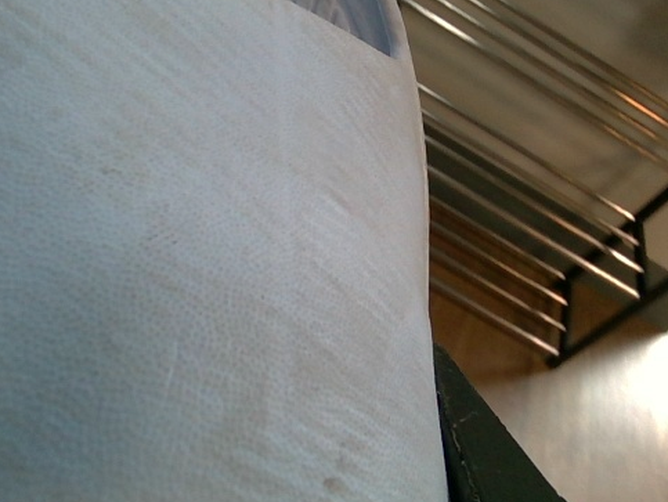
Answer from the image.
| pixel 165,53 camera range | 6.3 centimetres |
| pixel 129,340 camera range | 5.7 centimetres |
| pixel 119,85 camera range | 6.1 centimetres |
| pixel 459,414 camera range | 7.3 centimetres |
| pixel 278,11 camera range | 7.3 centimetres |
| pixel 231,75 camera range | 6.6 centimetres |
